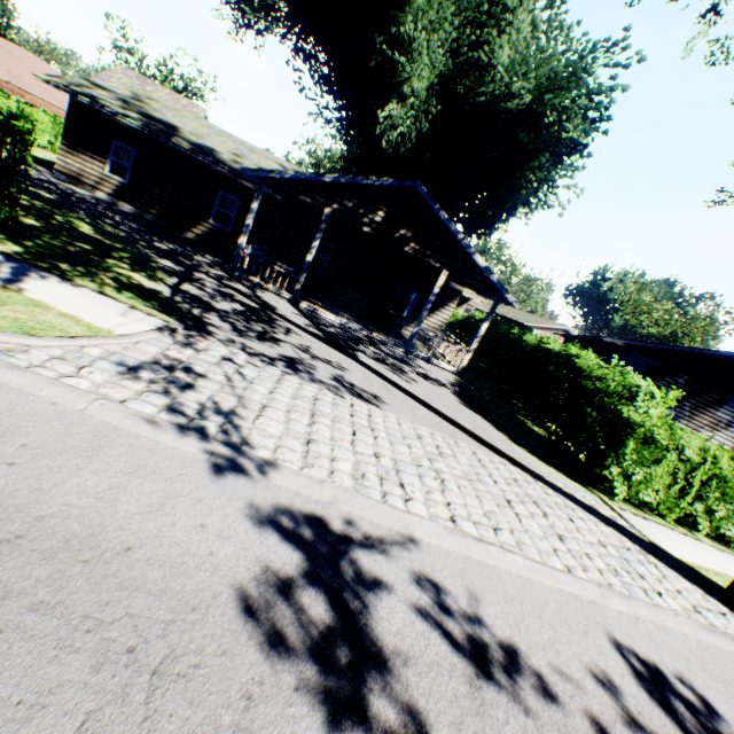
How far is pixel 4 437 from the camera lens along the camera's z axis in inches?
119

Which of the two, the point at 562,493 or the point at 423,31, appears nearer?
the point at 562,493

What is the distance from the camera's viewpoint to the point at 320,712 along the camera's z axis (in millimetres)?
2240

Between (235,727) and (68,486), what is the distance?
83.3 inches

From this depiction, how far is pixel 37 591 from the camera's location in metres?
2.17

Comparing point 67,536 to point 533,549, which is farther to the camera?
point 533,549

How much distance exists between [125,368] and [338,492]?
10.4ft

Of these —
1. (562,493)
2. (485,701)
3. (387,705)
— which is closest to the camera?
(387,705)

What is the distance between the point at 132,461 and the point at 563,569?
5434 millimetres

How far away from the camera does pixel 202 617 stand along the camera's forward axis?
244 cm

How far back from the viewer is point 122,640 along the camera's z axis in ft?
7.00

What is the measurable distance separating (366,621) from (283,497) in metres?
1.42

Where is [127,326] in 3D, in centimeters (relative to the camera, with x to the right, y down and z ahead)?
(-376, -64, 577)

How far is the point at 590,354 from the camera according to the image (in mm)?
11414

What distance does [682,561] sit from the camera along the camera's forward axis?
703 cm

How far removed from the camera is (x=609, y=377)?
9156 mm

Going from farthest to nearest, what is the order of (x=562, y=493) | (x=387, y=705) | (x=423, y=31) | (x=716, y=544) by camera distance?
(x=423, y=31)
(x=716, y=544)
(x=562, y=493)
(x=387, y=705)

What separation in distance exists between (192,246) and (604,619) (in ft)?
58.7

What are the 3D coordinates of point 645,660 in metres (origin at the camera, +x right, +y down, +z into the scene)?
(3.04, 3.20, 4.01)

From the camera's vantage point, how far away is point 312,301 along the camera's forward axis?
16.2m

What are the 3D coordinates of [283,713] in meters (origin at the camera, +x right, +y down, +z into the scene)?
(-0.49, 2.04, 2.15)

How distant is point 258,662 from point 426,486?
11.0 ft

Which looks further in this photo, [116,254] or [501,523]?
[116,254]
